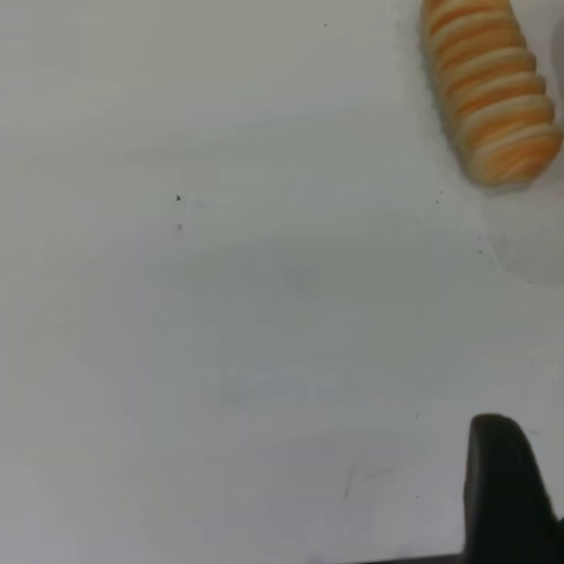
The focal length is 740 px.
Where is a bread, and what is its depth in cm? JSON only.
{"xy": [498, 109], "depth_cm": 45.3}
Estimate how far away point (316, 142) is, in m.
0.491
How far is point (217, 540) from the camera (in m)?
0.411
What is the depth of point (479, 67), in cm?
46.2
